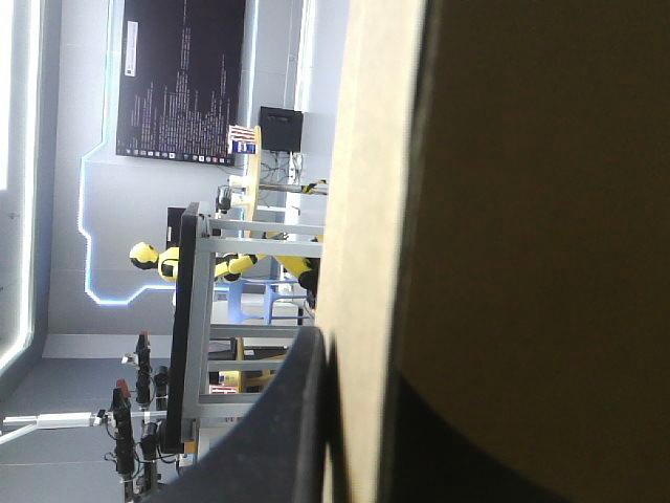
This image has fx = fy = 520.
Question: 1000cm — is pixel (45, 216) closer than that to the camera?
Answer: Yep.

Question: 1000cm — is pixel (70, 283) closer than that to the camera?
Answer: Yep.

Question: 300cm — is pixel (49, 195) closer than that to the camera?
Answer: Nope.

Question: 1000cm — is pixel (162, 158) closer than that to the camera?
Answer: Yep.

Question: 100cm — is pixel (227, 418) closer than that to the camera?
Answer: Nope.

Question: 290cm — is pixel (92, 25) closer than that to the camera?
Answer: Nope.

